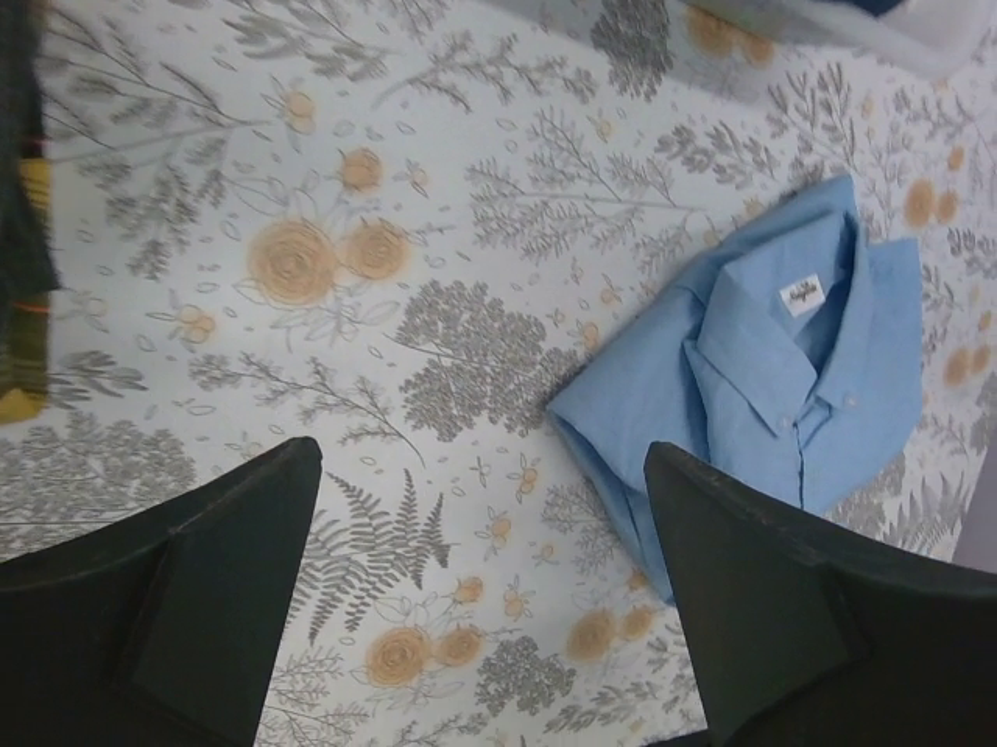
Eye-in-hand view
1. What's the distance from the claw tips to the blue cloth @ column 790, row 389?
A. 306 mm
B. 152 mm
A
